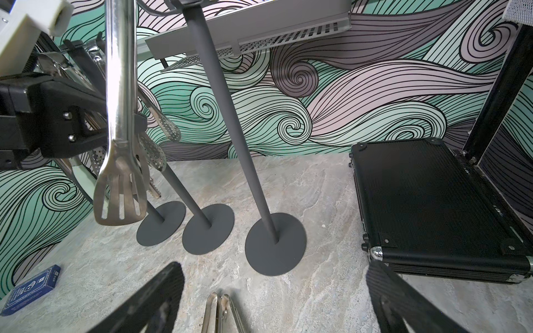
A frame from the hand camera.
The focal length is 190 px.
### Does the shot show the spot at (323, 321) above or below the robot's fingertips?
Below

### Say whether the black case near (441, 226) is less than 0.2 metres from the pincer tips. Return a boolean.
False

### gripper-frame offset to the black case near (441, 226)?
Right by 0.292 metres, down by 0.145 metres, forward by 0.185 metres

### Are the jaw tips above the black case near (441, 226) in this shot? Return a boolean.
False

